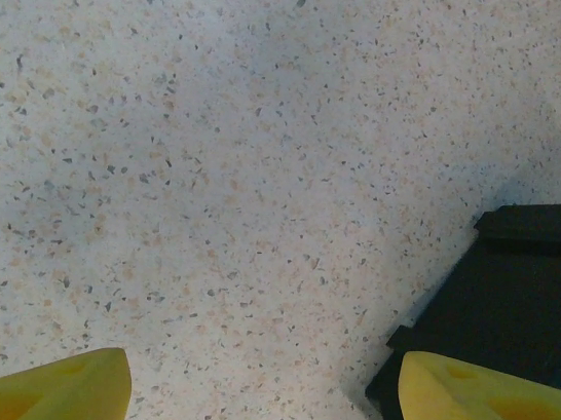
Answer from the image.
the black bin seen at [514, 297] offset from gripper (L/R) (inches):
5 right
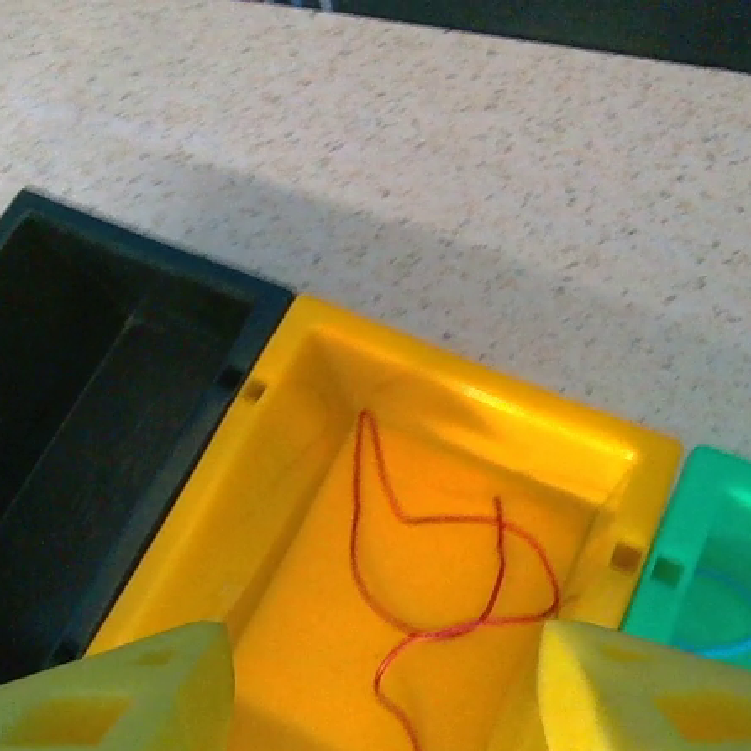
the yellow bin seen at [457, 362] offset from gripper (L/R) (inches):
1 right
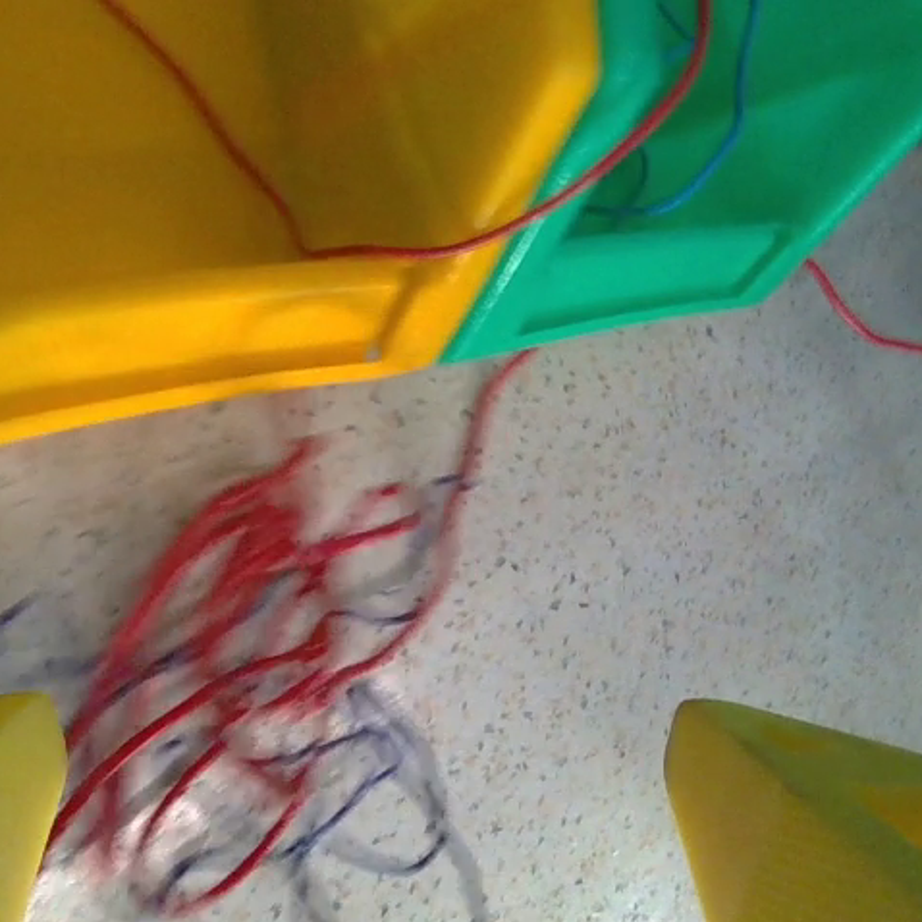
the yellow bin seen at [122, 193] offset from gripper (L/R) (inches):
2 left
